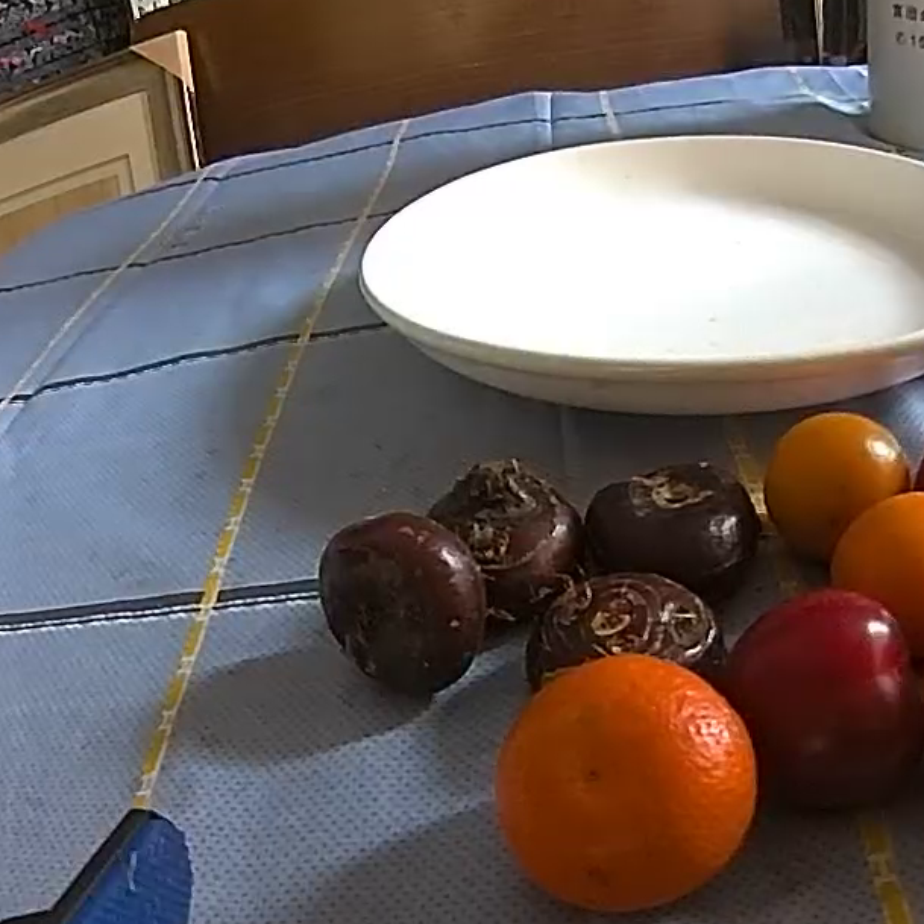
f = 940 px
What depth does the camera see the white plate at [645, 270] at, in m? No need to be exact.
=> 0.37 meters
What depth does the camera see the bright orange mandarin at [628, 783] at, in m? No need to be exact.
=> 0.15 meters
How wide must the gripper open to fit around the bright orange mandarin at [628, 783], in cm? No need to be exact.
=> 4 centimeters
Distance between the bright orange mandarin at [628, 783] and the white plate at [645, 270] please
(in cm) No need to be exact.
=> 27 centimeters
